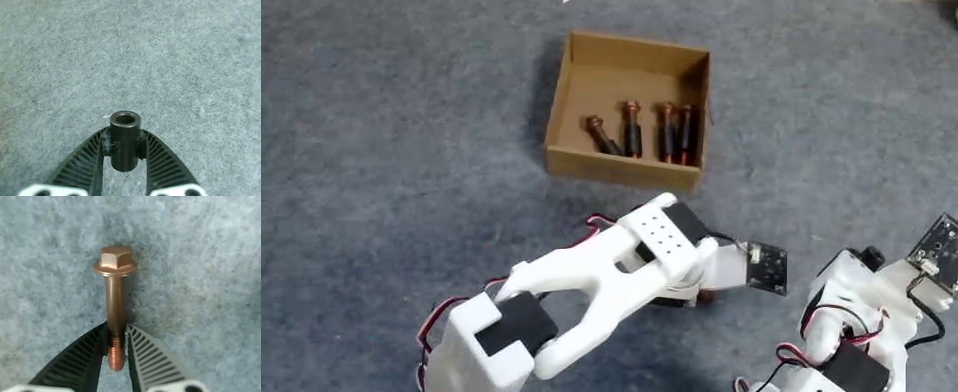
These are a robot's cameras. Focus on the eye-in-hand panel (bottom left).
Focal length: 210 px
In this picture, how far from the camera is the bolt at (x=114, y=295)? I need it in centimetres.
9.9 cm
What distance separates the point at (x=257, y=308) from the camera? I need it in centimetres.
11.5 cm
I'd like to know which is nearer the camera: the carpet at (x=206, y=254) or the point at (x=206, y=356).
The carpet at (x=206, y=254)
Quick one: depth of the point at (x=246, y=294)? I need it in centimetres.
11.1 cm
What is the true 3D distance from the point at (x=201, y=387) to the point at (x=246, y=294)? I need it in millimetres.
60 mm
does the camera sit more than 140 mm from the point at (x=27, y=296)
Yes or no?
No
